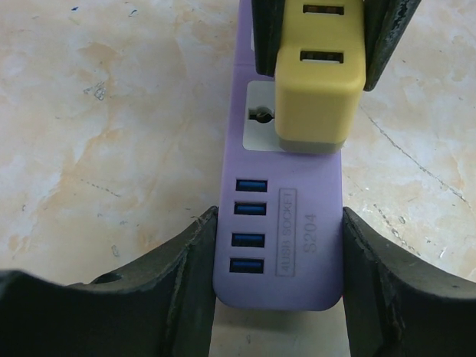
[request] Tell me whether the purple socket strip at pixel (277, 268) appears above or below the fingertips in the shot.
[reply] The purple socket strip at pixel (277, 268) appears below the fingertips in the shot.
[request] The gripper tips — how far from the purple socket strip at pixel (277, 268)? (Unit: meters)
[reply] I estimate 0.032 meters.
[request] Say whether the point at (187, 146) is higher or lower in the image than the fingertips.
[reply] The point at (187, 146) is higher in the image.
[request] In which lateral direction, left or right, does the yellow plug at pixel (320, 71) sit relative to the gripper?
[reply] Right, as far as I can tell.
